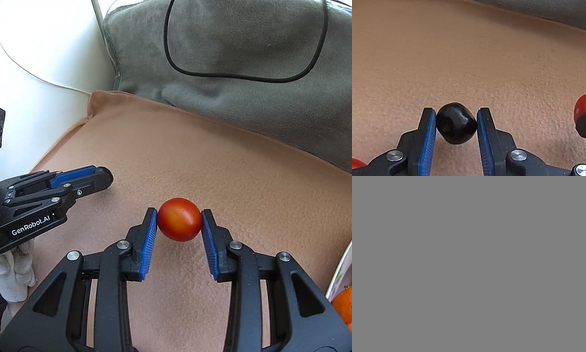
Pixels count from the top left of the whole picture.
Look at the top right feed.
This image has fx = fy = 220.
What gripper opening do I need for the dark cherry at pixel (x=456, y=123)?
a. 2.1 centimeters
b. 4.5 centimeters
a.
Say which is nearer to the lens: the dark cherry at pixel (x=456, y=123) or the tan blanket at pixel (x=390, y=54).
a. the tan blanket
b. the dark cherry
b.
